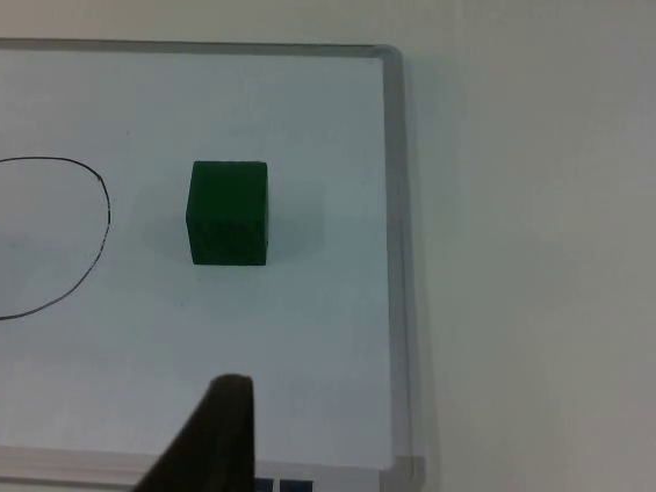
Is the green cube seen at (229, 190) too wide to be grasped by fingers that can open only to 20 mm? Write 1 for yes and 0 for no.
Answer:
1
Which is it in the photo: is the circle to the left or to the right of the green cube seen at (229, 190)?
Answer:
Left.
